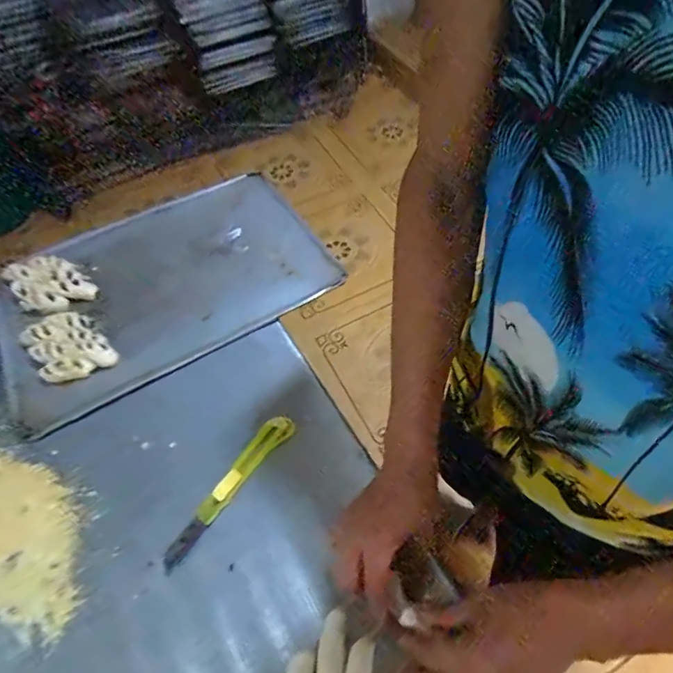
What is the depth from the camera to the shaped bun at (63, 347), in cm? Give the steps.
Edges: (38, 374), (105, 336)
Actual size parallel to the image plane ~ 10.0 cm
Apparent size = sqrt((105 - 38)**2 + (374 - 336)**2) = 77 px
Focal length ~ 460 px
Depth = focal length * actual size / apparent size = 460 * 10.0 / 77 = 59.7 cm
